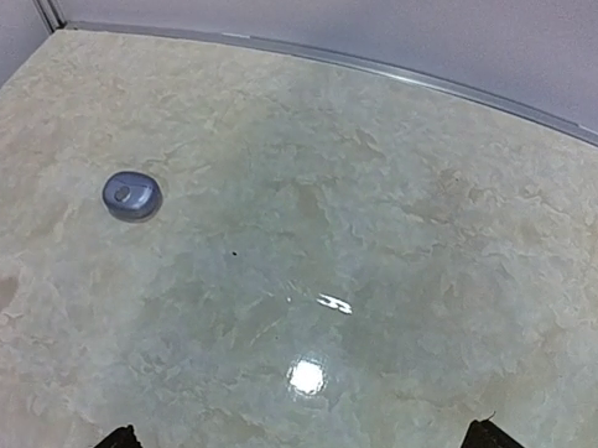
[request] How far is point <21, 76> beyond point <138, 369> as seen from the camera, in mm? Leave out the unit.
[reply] 228
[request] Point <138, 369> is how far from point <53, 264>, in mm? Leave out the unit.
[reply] 154
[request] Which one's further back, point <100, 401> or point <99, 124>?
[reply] point <99, 124>
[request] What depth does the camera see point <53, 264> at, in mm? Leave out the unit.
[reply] 391
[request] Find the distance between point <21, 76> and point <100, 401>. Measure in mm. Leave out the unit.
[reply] 548
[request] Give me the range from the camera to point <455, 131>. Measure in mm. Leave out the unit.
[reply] 456
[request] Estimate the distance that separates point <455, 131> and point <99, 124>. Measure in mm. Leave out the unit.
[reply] 433
